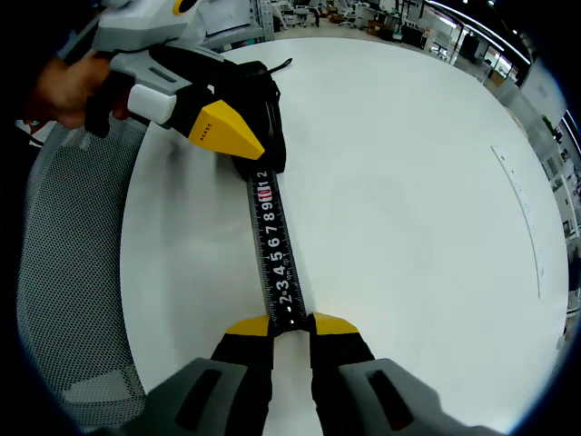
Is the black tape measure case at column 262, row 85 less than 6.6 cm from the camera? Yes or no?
no

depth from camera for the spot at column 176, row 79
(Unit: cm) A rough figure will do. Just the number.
8

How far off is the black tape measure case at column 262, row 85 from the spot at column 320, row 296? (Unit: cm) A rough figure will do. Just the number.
15

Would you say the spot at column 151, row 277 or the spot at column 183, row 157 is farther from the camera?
spot at column 183, row 157

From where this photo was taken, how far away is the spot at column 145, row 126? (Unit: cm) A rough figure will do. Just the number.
22

